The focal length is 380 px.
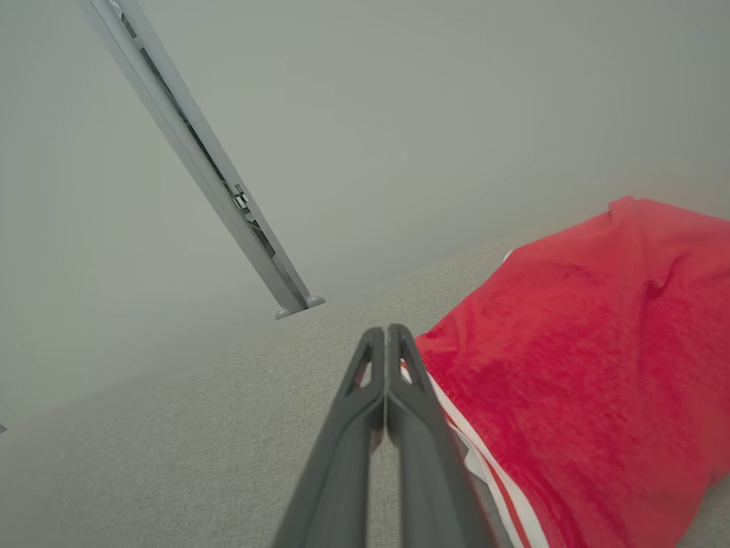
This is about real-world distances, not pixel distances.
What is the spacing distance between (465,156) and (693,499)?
2.100 ft

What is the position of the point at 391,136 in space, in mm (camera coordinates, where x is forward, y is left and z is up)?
(692, -50, 246)

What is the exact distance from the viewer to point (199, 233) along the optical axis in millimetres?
784

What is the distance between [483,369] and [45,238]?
37.53 inches

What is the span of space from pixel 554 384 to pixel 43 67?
3.001 feet

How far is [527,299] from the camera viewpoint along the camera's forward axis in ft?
0.79

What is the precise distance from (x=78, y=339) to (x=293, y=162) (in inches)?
27.02

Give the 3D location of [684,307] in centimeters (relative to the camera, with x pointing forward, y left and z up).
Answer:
(18.8, -17.0, -1.8)

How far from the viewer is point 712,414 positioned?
15.0cm

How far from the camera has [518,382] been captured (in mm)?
201

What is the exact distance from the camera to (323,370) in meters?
0.37

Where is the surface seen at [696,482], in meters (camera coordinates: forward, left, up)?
(0.137, -0.136, -0.085)

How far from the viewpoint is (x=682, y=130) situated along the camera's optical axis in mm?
646

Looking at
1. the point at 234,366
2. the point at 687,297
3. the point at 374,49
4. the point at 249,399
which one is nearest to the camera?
the point at 687,297

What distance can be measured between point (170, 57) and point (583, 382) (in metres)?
0.78

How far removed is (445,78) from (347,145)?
0.20 metres

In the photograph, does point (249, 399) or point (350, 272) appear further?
point (350, 272)

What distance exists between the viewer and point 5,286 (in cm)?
85.7

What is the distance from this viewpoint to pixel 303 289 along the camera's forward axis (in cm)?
83.1

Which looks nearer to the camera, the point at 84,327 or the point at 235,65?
the point at 235,65

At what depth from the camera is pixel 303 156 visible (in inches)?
28.22

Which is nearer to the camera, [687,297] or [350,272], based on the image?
[687,297]

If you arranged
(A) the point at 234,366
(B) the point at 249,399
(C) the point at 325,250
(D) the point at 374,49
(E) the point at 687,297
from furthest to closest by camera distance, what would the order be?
(C) the point at 325,250, (D) the point at 374,49, (A) the point at 234,366, (B) the point at 249,399, (E) the point at 687,297
